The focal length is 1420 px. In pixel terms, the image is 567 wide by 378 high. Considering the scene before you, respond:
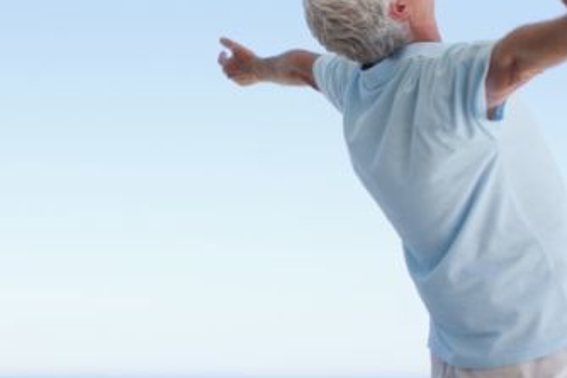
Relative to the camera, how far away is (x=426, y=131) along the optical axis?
81.1 inches

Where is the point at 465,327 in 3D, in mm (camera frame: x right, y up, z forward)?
(278, -212, 2218)

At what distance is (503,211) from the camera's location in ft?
6.99

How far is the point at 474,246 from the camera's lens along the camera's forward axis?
2149 millimetres

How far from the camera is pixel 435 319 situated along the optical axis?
2.31m

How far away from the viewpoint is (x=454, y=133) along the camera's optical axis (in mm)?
2037

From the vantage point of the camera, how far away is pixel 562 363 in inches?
85.3

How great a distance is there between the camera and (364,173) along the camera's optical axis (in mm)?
2257

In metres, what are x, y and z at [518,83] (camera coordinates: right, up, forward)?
(0.32, 0.14, 1.95)

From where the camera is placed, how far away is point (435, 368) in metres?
2.38

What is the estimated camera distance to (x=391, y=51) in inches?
87.7
